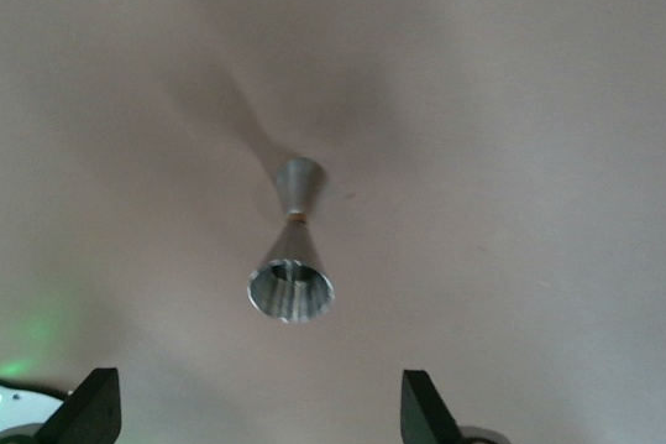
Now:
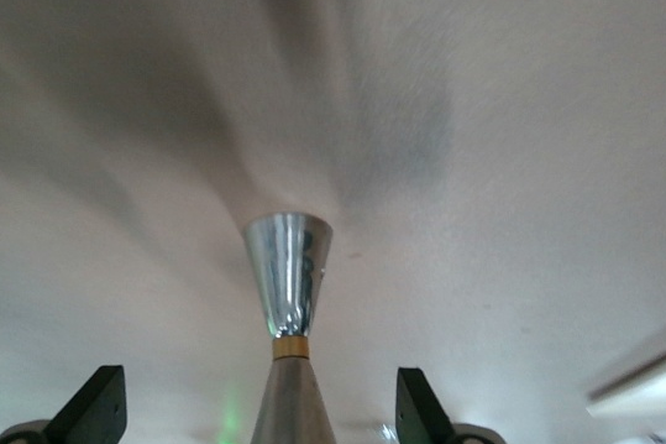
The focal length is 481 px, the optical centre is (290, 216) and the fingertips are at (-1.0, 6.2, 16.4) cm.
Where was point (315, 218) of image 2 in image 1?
[315, 162]
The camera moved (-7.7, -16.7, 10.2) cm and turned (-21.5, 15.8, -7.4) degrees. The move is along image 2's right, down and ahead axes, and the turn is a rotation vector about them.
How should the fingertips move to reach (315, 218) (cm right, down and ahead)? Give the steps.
Same point in image 1: (315, 162)
Lens distortion: small
Without the rotation = (315, 162) rotated by (21.5, -15.8, 7.4) degrees = (195, -48)
Shift in y = -48 − 218 = -266 px
Pixels from centre = -48 − 216 = -264 px
Depth = (focal length × move down − pixels from centre × move ahead) / shift = (481 × (-16.7) − (-264) × 10.2) / (-266) = (-8032.7 − (-2692.8)) / (-266) = -5339.9 / (-266) = 20.1 cm
Right of the camera = (x − centre x) × depth / focal length = (315 − 290) × 20.1 / 481 = 1.0 cm
Down from the camera = (y − centre y) × depth / focal length = (218 − 216) × 20.1 / 481 = 0.1 cm
From the fingertips = (right, down, depth) − fingertips = (1.0, 0.1, 20.1) − (-1.0, 6.2, 16.4) = (2.0, -6.1, 3.7) cm
Between the fingers? no
